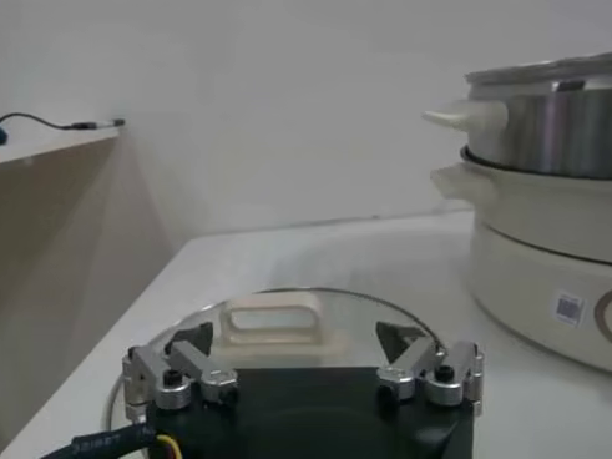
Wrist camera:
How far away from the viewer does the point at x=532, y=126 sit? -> 29.9 centimeters
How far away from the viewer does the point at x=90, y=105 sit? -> 66.3 centimeters
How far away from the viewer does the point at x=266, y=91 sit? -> 65.0 centimeters
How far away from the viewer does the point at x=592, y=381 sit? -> 30.5 centimeters
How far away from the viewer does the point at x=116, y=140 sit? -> 67.9 centimeters
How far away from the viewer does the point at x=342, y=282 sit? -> 49.6 centimeters
